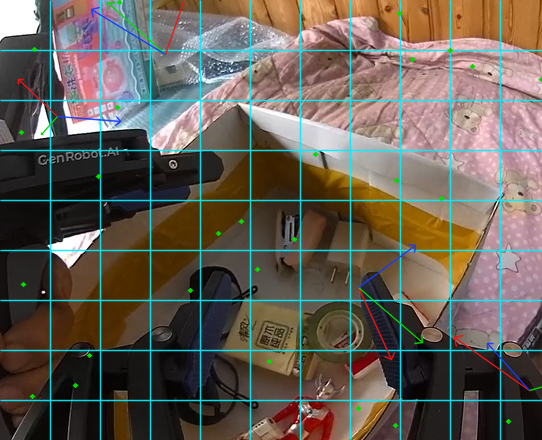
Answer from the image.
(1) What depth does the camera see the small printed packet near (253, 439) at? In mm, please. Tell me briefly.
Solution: Close to 172 millimeters.
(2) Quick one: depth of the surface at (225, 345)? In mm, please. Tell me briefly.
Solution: Around 223 millimeters.
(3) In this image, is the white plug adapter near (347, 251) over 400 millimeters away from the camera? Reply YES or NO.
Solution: NO
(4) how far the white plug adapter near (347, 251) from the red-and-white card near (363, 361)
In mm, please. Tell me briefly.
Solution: Just about 94 millimeters.
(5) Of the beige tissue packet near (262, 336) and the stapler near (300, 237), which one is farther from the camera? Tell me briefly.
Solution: I think the stapler.
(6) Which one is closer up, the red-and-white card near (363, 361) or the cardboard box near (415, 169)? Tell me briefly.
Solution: Going with the cardboard box.
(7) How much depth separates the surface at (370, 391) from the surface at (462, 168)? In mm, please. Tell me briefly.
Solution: The surface at (462, 168) sits 80 millimeters further back.
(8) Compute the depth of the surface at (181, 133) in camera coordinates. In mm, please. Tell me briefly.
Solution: Roughly 420 millimeters.
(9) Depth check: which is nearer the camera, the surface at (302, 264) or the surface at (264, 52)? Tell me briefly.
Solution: Closer: the surface at (302, 264)
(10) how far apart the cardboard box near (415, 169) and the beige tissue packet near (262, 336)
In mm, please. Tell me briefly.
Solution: Somewhere around 164 millimeters.
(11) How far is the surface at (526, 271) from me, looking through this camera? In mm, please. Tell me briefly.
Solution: It's about 179 millimeters away.
